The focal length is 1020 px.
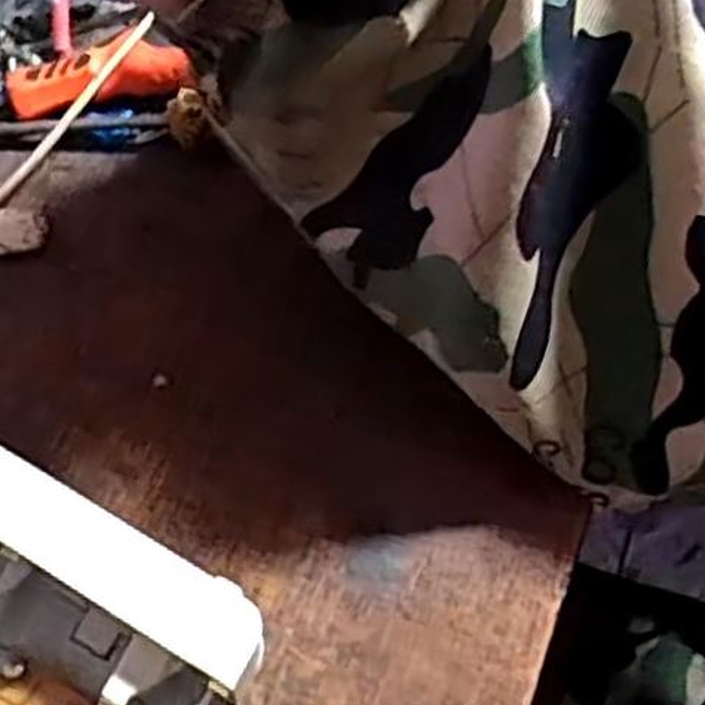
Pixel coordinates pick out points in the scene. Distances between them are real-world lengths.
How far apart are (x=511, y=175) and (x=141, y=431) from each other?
0.497 ft

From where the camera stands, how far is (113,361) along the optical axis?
0.339 meters

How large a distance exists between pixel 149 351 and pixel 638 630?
38.0 centimetres

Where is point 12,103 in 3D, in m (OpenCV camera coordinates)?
(-0.126, -0.092, 0.364)

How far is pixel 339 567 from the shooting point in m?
0.316

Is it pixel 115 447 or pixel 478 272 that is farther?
pixel 115 447

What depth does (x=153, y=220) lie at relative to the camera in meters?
0.362

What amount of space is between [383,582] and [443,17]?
0.546 feet

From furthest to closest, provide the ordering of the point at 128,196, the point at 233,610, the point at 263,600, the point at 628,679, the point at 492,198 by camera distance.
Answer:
1. the point at 628,679
2. the point at 128,196
3. the point at 263,600
4. the point at 233,610
5. the point at 492,198

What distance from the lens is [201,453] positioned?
1.078ft

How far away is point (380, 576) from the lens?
1.036 feet

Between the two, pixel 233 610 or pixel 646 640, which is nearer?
pixel 233 610

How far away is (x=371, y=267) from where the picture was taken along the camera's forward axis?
28.4cm

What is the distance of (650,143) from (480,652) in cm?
15.2

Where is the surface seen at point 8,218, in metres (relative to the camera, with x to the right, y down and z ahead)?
(-0.124, -0.048, 0.356)

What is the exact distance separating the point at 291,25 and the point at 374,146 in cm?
4.4

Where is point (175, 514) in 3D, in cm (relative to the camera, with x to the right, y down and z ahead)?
(-5.5, 4.9, 32.0)

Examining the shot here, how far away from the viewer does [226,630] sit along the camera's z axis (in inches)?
10.82

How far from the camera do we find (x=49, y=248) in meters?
0.354

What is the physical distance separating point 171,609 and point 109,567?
0.020 meters

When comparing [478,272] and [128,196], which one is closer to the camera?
[478,272]

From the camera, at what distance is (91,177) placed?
36.7cm

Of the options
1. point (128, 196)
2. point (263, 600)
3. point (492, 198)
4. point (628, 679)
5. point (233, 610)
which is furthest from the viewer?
point (628, 679)
